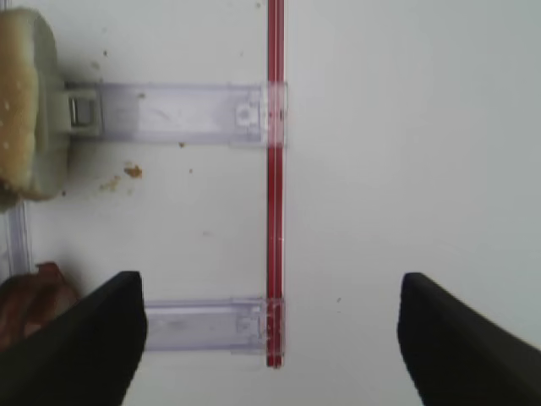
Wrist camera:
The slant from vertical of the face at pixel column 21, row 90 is 70 deg.
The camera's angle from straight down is 11 deg.
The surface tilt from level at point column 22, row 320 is 44 deg.
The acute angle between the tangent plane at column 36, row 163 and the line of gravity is 9 deg.
